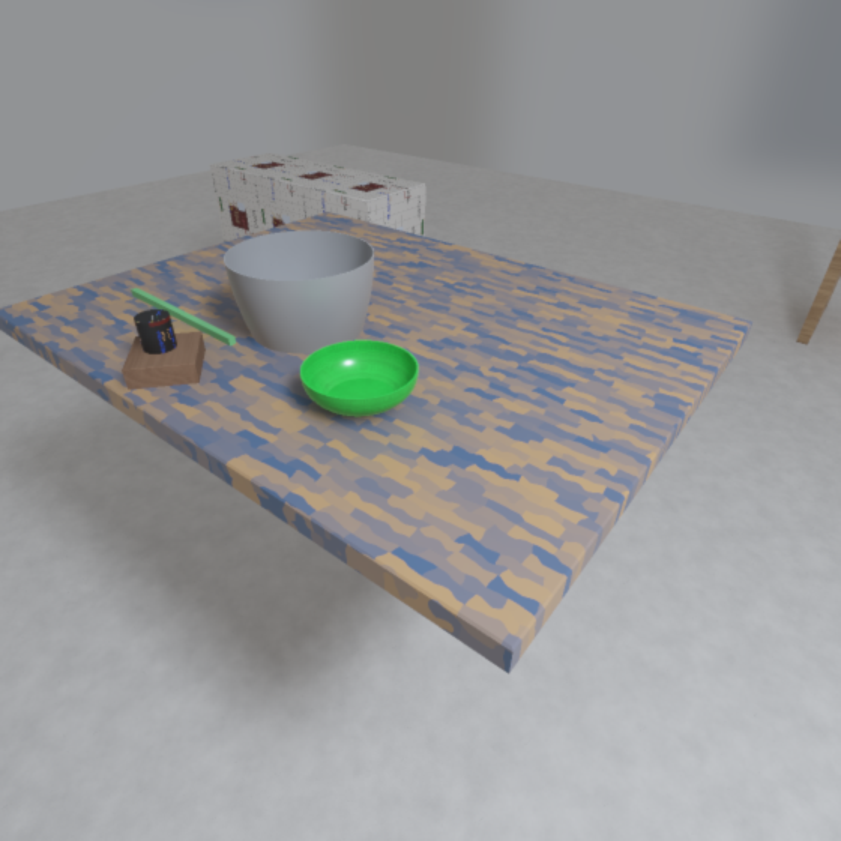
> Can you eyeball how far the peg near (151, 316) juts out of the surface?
3.8 cm.
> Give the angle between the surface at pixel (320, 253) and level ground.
83°.
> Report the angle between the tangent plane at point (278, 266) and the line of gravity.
10°.
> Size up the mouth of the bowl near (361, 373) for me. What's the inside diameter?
11.8 cm.
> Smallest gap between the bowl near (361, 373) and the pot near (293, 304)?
4.9 cm.
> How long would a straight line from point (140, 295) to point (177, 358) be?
24.9 cm.
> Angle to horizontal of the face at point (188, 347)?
1°.
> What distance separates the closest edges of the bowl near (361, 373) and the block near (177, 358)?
12.6 cm.
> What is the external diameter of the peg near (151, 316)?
3.7 cm.
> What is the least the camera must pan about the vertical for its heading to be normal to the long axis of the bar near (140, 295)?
40°.
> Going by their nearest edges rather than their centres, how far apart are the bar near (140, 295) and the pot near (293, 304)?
2.0 cm.
